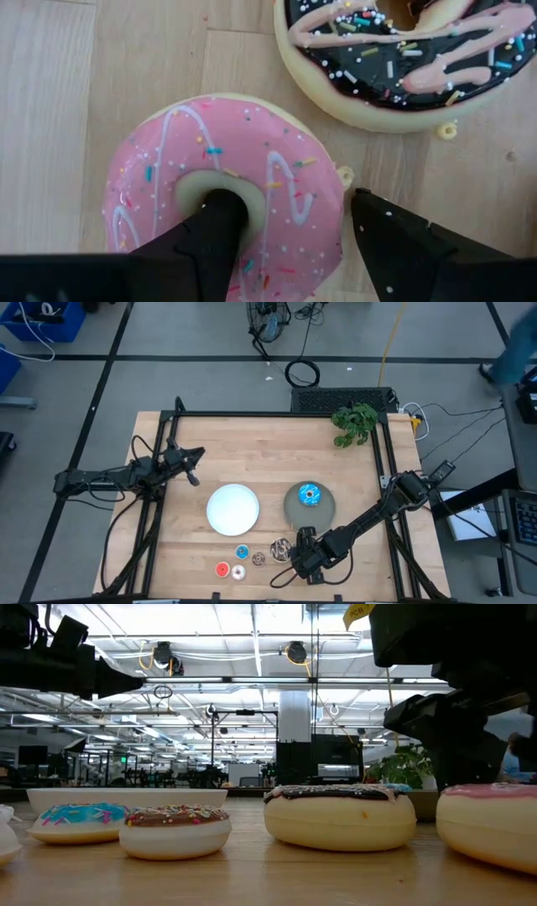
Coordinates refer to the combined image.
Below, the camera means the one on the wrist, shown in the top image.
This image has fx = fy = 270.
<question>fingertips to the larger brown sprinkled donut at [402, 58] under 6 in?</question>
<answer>yep</answer>
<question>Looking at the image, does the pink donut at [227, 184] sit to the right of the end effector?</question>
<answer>nope</answer>
